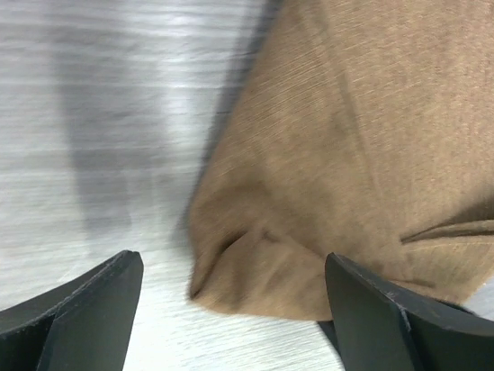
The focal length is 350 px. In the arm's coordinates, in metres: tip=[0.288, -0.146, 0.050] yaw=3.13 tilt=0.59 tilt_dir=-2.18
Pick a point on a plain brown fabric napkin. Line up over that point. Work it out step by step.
Plain brown fabric napkin: at (372, 146)
Where the gripper would land: (207, 227)
Gap right in the image ≈ 0.097 m
Gap up in the image ≈ 0.036 m
Image right, in the arm's axes = (cos(yaw), sin(yaw)) = (cos(3.13), sin(3.13)) = (-1.000, 0.012)
Image up, in the arm's axes = (-sin(yaw), cos(yaw)) = (-0.012, -1.000)
Move = gap right × image right + gap up × image up = 0.097 × (-1.000, 0.012) + 0.036 × (-0.012, -1.000) = (-0.097, -0.035) m
New position = tip + move = (0.288, -0.146) + (-0.097, -0.035) = (0.191, -0.181) m
Distance to move = √((-0.097)² + (-0.035)²) = 0.103 m
Lined up to begin with (within 0.02 m)? 0.103 ≥ 0.02, so no
